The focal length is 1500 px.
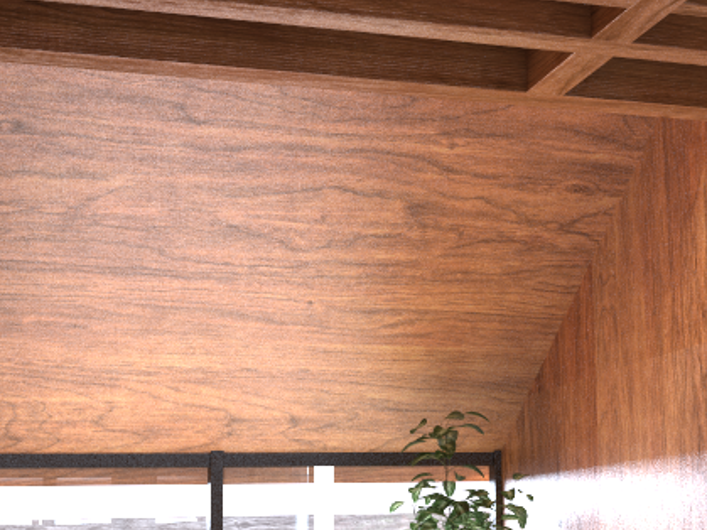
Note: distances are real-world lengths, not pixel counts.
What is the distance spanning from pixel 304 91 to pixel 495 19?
1.37 metres

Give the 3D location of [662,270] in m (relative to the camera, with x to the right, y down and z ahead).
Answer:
(1.01, 0.02, 4.81)

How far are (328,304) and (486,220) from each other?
0.67 m

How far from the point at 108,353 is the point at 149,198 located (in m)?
0.80

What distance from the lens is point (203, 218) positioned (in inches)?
196

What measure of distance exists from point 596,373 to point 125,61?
2.39 m

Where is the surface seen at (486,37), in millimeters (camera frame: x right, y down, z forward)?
(301, -513, 3370)

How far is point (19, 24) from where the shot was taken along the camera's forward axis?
11.5 ft

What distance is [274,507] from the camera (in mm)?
6018

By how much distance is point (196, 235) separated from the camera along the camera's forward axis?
5028mm

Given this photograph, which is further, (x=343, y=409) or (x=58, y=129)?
(x=343, y=409)

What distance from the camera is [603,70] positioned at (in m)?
3.84

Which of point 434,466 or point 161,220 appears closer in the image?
point 161,220

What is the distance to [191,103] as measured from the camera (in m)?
4.59

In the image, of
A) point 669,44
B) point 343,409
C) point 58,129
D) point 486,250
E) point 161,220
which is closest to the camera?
point 669,44

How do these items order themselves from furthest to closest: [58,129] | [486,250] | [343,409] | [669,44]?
[343,409], [486,250], [58,129], [669,44]

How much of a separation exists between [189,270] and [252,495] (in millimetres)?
1237

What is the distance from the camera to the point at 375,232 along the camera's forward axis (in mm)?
5127

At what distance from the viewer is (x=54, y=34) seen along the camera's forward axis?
11.5ft

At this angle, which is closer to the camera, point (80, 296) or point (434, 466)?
point (80, 296)

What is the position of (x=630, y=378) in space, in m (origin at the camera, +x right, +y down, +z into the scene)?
(0.94, 0.39, 5.02)

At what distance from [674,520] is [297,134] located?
66.9 inches

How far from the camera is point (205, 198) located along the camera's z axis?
4903 mm
